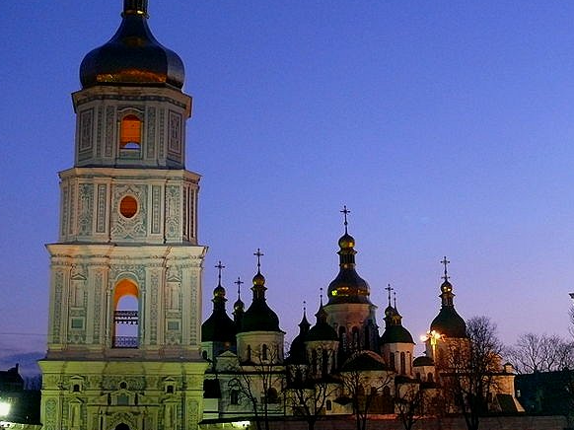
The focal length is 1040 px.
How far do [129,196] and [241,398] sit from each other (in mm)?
19973

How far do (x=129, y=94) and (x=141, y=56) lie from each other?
9.04 ft

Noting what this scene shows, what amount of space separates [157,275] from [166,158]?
24.3 ft

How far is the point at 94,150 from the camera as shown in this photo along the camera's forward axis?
64.6m

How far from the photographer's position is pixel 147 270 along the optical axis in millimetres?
63104

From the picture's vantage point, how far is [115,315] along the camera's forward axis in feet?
211

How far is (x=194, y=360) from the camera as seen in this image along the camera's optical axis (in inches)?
2444

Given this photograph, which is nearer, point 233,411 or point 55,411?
point 55,411

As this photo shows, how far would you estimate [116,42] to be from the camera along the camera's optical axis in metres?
67.2

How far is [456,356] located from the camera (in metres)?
72.2

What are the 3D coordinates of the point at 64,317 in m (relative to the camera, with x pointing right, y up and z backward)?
(-13.11, -6.02, -62.01)

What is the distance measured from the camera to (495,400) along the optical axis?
7806cm

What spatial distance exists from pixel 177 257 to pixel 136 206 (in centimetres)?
413

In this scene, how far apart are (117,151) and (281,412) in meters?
22.0

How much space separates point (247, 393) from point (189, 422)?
11.8 metres

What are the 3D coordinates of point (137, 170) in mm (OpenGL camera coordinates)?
(-9085, 2731, -63748)

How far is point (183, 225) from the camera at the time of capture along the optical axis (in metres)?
64.3

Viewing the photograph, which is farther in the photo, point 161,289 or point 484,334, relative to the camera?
point 484,334

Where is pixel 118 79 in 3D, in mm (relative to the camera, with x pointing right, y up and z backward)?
(-10527, 8494, -65603)

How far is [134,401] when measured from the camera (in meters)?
61.2
